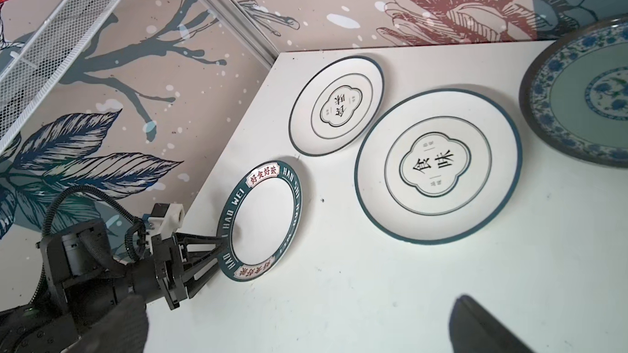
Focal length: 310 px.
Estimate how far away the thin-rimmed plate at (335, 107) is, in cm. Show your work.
Real span ≈ 18.2 cm
Opposite edges: (298, 150), (374, 61)
Span in pixels = √((374 - 298)² + (150 - 61)²) = 117 px
Depth = focal length × real span / span in pixels = 310 × 18.2 / 117 = 48.2 cm
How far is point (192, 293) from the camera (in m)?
0.462
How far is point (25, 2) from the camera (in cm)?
50.2
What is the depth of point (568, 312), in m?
0.234
